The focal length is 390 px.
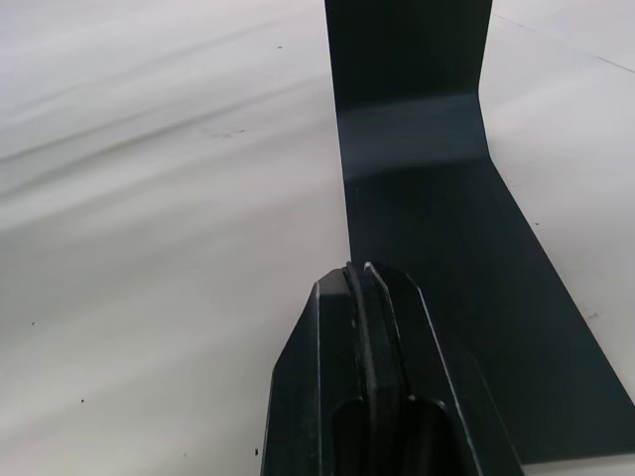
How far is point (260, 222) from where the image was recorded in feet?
0.43

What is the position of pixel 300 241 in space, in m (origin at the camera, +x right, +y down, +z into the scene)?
(-0.005, 0.001, 0.123)

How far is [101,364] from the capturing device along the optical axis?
10.5cm

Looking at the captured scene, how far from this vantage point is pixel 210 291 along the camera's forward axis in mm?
115

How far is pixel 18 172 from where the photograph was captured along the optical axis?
182mm

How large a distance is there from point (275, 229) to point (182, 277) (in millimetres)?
33

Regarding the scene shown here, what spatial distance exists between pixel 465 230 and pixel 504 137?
5.7 centimetres

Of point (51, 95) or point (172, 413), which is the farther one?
point (51, 95)

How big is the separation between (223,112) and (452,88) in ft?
0.36

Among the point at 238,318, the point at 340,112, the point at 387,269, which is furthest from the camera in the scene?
the point at 340,112

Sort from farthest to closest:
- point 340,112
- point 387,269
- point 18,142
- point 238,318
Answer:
point 18,142 > point 340,112 > point 238,318 > point 387,269

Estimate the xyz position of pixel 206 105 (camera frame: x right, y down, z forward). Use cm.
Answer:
(-5.6, -6.7, 19.6)

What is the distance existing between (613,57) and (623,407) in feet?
0.56

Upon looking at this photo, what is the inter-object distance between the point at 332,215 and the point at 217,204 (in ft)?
0.15

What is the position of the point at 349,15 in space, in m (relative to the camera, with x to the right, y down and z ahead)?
(0.009, -0.065, 0.112)

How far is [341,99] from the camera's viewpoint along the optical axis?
133 millimetres

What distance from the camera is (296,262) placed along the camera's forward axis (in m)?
0.12

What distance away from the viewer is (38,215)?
156 millimetres

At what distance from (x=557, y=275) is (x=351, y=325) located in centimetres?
6.7

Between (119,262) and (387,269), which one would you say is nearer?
(387,269)

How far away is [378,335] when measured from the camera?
0.06 metres

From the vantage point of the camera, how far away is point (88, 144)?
188 mm

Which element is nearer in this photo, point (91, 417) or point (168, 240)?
point (91, 417)
